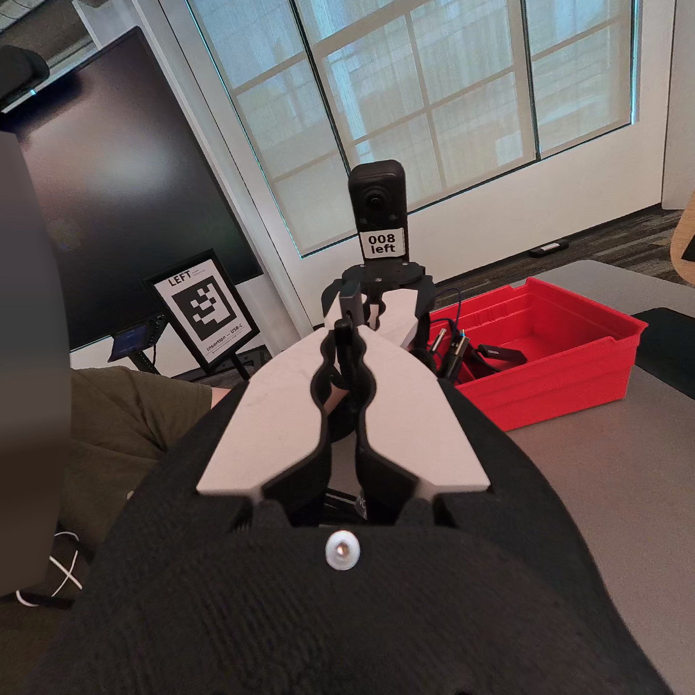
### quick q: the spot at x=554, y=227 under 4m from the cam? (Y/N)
Y

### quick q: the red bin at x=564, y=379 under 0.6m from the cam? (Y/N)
Y

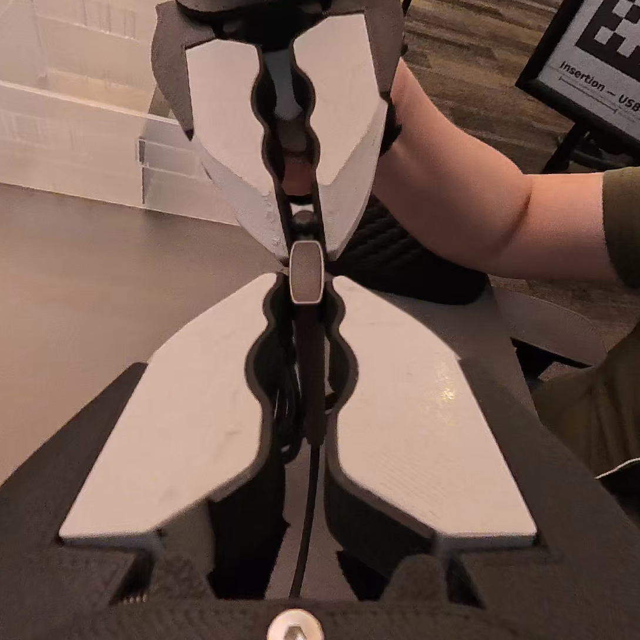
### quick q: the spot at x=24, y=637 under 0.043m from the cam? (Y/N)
N

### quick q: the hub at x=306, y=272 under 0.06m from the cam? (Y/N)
N

